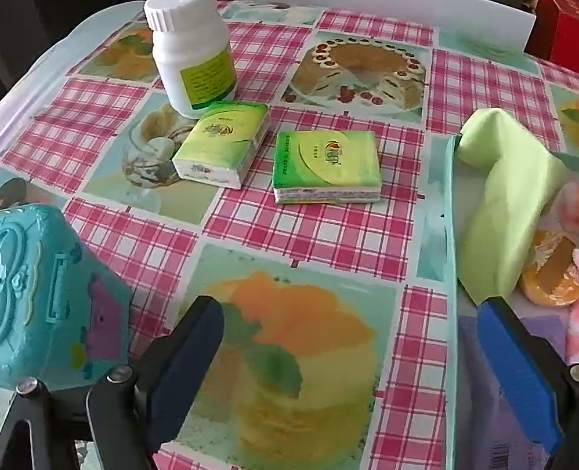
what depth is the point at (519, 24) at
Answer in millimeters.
roughly 306 mm

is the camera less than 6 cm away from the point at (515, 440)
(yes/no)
no

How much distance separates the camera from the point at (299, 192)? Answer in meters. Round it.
roughly 0.21 m

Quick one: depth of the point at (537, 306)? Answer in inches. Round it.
roughly 6 in

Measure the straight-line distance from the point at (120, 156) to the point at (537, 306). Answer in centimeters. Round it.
roughly 31 cm

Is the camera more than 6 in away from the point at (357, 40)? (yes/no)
yes

